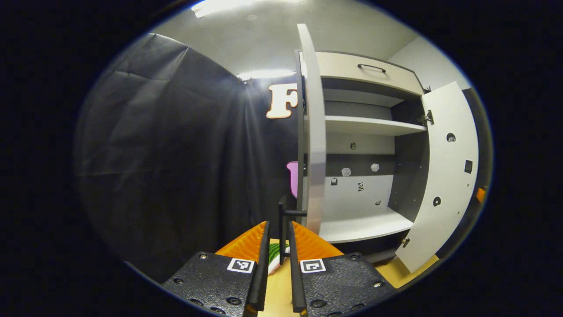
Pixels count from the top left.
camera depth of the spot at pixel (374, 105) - 53 cm
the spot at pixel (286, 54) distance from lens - 81 cm
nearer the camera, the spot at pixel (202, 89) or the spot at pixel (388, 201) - the spot at pixel (202, 89)
